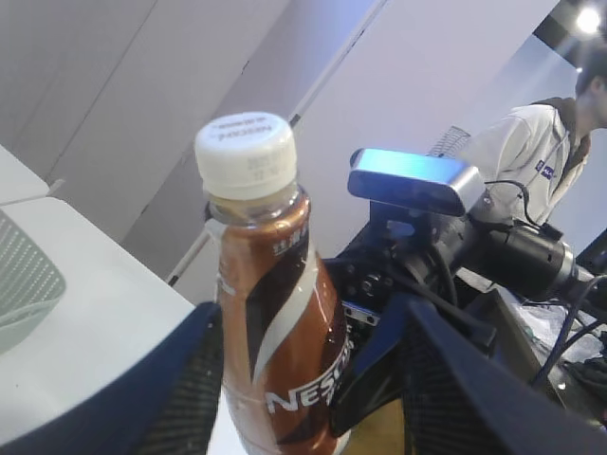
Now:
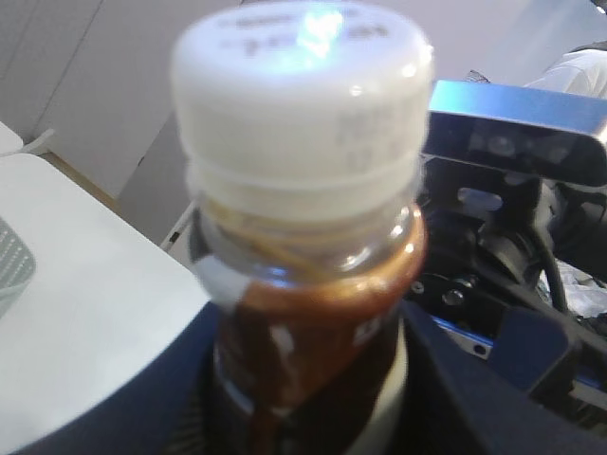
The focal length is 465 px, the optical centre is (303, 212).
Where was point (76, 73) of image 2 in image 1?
[89, 127]
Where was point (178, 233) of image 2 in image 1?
[177, 277]
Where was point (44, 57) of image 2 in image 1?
[60, 113]
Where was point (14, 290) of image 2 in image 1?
[48, 304]
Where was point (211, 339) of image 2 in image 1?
on the gripper
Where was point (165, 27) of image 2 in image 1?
[173, 87]
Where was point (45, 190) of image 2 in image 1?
[66, 228]
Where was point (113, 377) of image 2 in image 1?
hidden
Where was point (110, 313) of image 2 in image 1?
[120, 335]
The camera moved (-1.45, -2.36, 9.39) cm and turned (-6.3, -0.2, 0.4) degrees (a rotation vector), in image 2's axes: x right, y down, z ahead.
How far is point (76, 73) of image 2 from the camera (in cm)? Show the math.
Match in image 1: (89, 127)
Lens distortion: small
Without the rotation = (89, 127) rotated by (6.3, 0.2, -0.4) degrees = (85, 75)
Disparity in x = 85 − 76 = 9 px, too small to triangulate
Depth by eye ≈ 167.8 cm
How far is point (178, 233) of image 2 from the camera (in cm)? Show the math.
Match in image 1: (177, 277)
Lens distortion: small
Without the rotation = (177, 277) rotated by (6.3, 0.2, -0.4) degrees = (180, 226)
Disparity in y = 226 − 233 = -7 px, too small to triangulate
Depth by eye ≈ 163.7 cm
